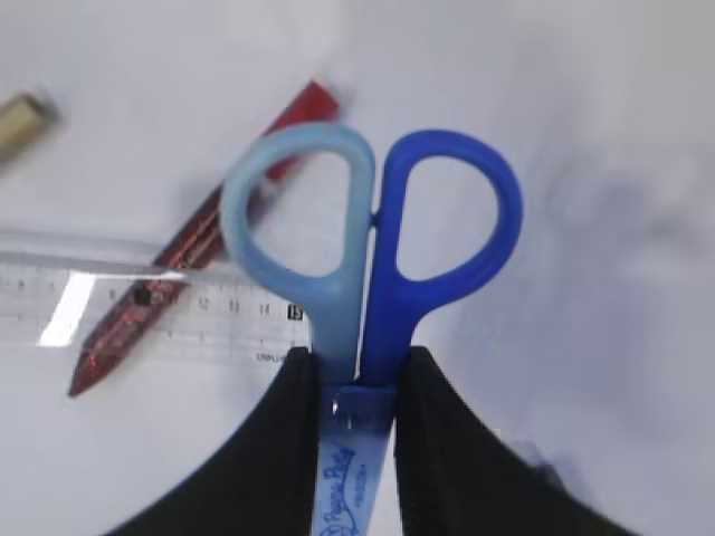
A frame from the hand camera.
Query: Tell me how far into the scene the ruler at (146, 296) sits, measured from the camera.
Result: 18.1 cm
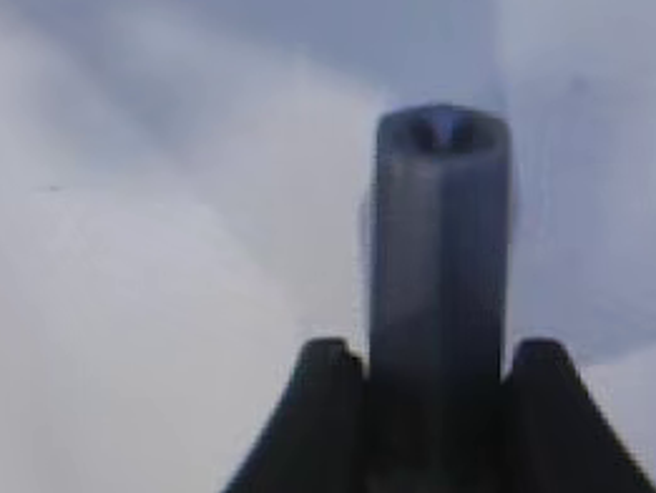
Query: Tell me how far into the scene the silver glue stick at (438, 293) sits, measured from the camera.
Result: 10.2 cm
